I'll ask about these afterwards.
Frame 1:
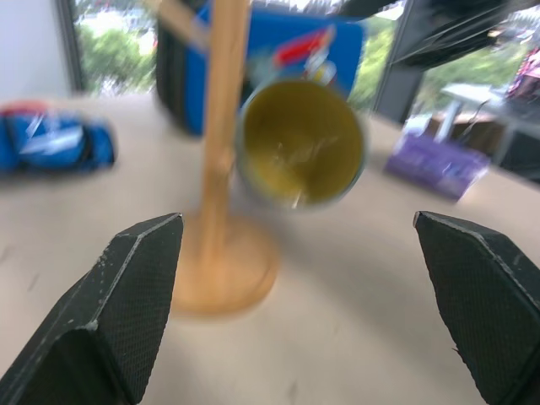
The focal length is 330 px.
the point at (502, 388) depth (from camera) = 6.3 cm
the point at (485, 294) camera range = 7.0 cm
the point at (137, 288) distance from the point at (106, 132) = 37.0 cm
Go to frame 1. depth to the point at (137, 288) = 6.8 cm
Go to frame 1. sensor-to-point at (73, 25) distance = 83.6 cm
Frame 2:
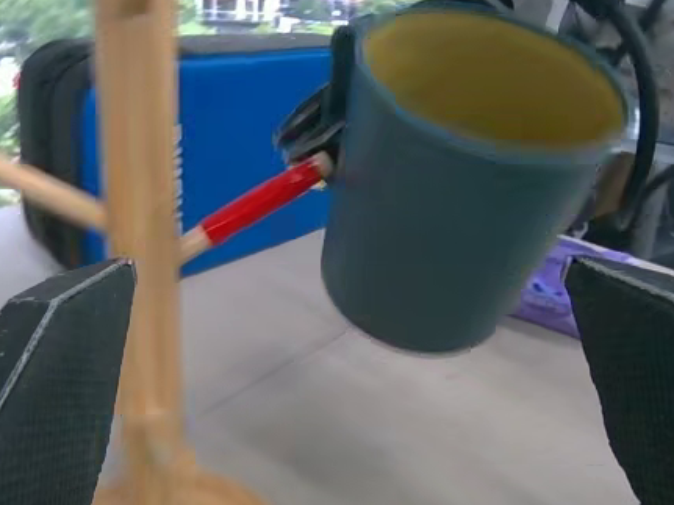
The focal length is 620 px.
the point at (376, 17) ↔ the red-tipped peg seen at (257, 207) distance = 7.8 cm
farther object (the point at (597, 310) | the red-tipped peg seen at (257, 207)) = The red-tipped peg seen at (257, 207)
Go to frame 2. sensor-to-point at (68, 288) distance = 7.8 cm
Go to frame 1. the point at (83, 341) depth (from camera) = 5.5 cm
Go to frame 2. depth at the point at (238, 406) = 38.3 cm
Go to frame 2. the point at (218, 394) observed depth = 39.2 cm
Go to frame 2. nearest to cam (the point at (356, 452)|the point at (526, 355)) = The point at (356, 452)
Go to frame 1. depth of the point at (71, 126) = 34.8 cm
